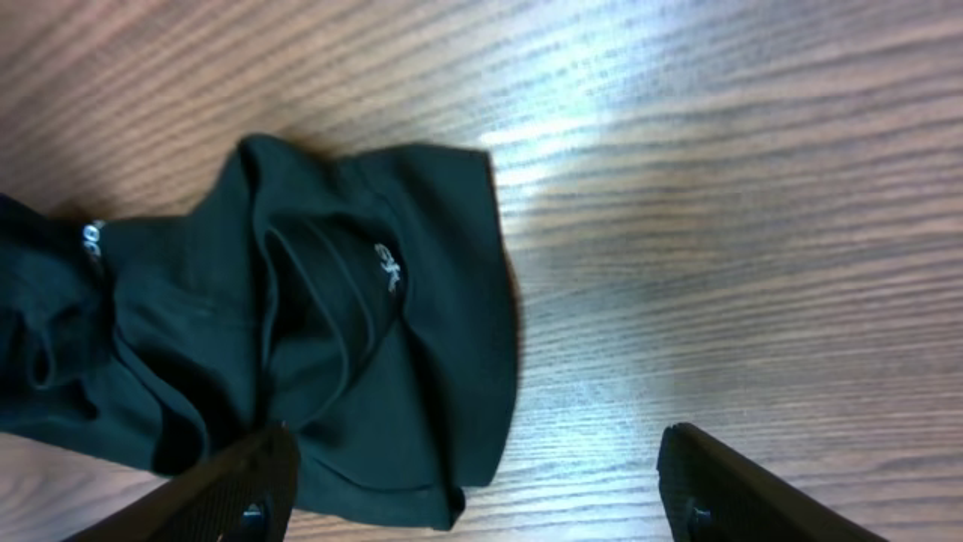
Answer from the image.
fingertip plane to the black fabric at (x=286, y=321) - 4.9 inches
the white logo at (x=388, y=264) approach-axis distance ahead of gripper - 4.6 inches
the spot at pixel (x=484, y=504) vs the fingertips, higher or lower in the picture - lower
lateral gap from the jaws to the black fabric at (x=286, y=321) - left: 3.5 inches
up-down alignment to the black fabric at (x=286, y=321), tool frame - down: 1.8 inches
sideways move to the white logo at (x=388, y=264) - left: 1.5 inches
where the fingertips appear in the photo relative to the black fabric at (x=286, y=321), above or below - below
